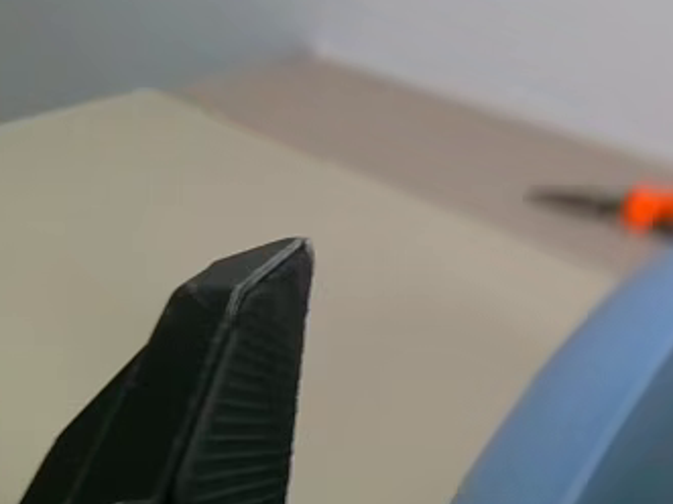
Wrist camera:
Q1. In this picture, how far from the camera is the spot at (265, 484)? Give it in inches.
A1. approximately 3.1 inches

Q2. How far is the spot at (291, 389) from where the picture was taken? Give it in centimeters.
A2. approximately 9.1 centimeters

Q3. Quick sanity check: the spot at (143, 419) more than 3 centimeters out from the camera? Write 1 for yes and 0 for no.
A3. 1

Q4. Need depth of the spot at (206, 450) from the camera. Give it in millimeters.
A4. approximately 66 millimeters

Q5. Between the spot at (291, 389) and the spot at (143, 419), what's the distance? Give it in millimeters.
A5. approximately 27 millimeters

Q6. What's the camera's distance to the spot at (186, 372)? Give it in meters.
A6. approximately 0.070 meters

